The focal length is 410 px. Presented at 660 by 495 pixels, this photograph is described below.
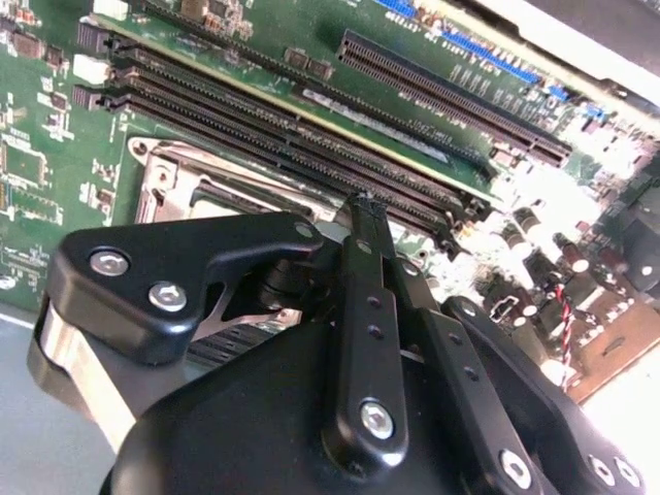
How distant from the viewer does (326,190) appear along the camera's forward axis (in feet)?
0.536

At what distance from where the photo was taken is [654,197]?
0.513ft

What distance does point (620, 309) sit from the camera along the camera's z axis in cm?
17.1

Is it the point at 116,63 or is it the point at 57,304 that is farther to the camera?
the point at 116,63

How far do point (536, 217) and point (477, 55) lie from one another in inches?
2.79

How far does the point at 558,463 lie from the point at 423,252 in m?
0.106

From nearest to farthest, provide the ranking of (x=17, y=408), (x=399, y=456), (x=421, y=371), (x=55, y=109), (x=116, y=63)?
(x=399, y=456)
(x=421, y=371)
(x=116, y=63)
(x=55, y=109)
(x=17, y=408)

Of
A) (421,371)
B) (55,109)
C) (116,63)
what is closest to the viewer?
(421,371)

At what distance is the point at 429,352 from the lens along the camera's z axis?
8.9 centimetres

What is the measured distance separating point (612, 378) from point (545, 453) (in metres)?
0.105

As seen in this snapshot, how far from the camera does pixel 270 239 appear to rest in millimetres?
104

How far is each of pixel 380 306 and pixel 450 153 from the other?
82mm

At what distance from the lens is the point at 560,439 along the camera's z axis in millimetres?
86

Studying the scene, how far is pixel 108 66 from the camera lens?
13.2 centimetres

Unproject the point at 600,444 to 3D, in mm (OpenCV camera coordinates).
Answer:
(57, 42, 85)

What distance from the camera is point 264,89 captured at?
0.119 m

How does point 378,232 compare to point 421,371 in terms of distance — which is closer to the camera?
point 421,371

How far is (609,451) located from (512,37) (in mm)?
86

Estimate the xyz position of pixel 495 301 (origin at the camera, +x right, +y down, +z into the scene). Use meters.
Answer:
(0.074, 0.025, 0.180)

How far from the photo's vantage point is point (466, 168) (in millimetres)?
144

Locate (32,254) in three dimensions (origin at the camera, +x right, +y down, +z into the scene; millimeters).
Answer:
(-144, 4, 196)

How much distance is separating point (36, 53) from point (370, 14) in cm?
12.0

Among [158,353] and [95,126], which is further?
[95,126]
